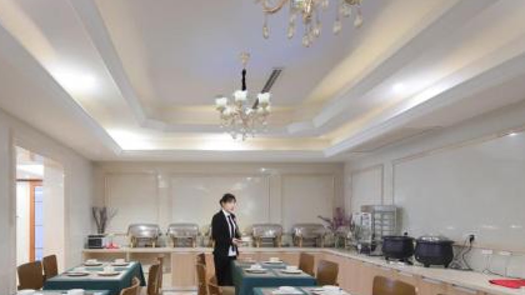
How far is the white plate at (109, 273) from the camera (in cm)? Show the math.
Edges: (97, 273), (120, 273)
Real span ≈ 20.0 cm
Span in the image = 120 − 97 = 23 px
Focal length ≈ 380 px
Depth = focal length × real span ÷ span in the image = 380 × 20.0 ÷ 23 = 330.4 cm
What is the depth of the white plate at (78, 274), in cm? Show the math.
Edges: (65, 273), (88, 273)
Real span ≈ 20.8 cm
Span in the image = 88 − 65 = 23 px
Depth = focal length × real span ÷ span in the image = 380 × 20.8 ÷ 23 = 343.7 cm
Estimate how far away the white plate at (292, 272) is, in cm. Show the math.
Edges: (279, 271), (303, 272)
Real span ≈ 21.2 cm
Span in the image = √((303 − 279)² + (272 − 271)²) = 24 px
Depth = focal length × real span ÷ span in the image = 380 × 21.2 ÷ 24 = 335.7 cm
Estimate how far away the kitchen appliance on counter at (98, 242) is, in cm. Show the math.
Edges: (86, 241), (111, 241)
Real span ≈ 38.5 cm
Span in the image = 111 − 86 = 25 px
Depth = focal length × real span ÷ span in the image = 380 × 38.5 ÷ 25 = 585.2 cm
